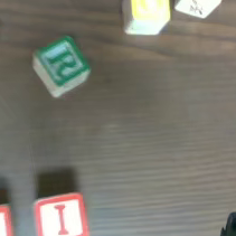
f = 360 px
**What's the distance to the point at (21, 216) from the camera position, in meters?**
About 0.260 meters

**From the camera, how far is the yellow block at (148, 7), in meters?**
About 0.277 meters

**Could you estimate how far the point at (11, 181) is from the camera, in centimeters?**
About 26.2 centimeters

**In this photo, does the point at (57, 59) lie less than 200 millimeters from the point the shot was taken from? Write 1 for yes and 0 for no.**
0

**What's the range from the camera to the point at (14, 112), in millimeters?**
About 271 millimeters

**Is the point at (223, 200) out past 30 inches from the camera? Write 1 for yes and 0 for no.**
0

